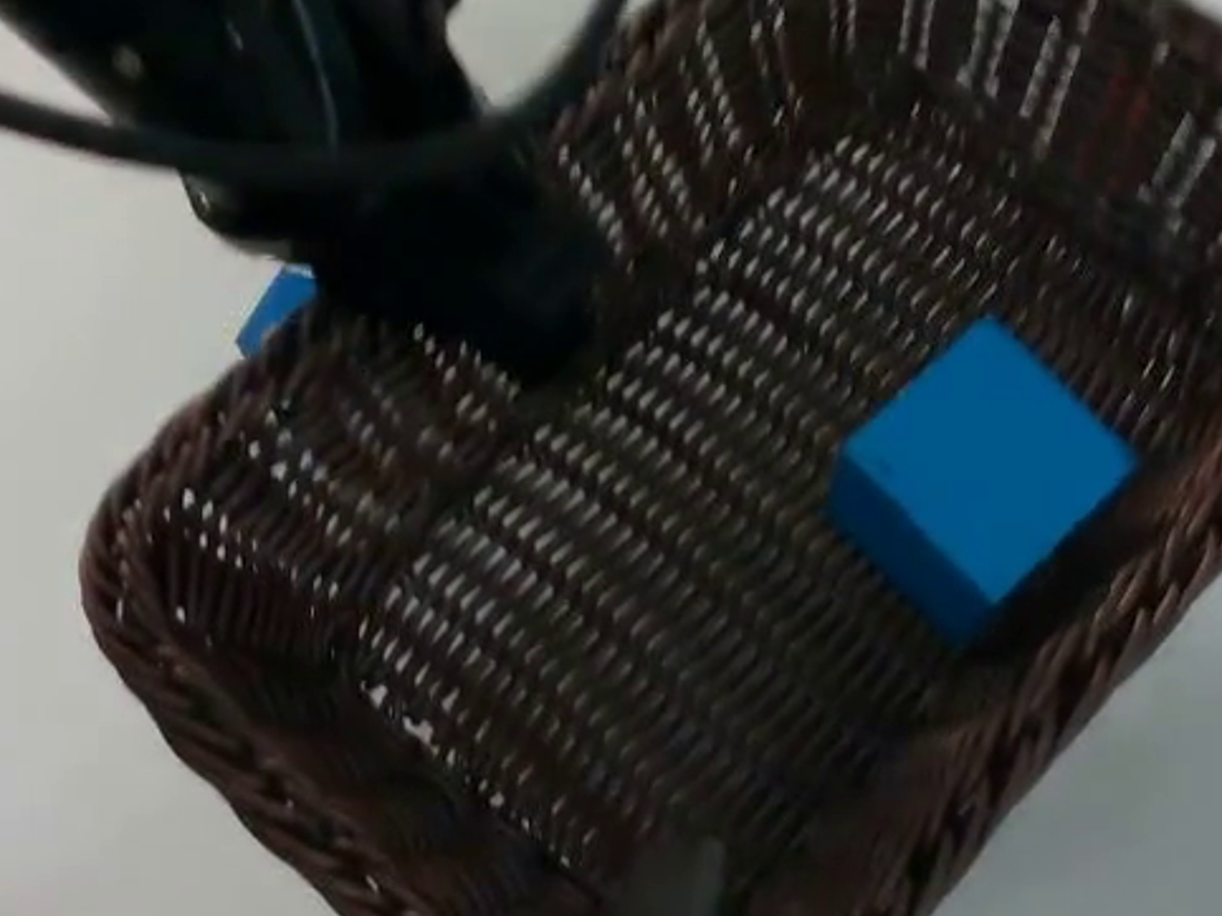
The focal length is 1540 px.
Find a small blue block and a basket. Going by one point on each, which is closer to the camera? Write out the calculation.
Small blue block: at (985, 461), depth ≈ 38.2 cm
Basket: at (479, 633), depth ≈ 42.6 cm
Depths: 38.2 < 42.6
Closer to the camera: small blue block
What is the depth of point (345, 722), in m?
0.403
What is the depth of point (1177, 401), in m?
0.455
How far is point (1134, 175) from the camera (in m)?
0.443
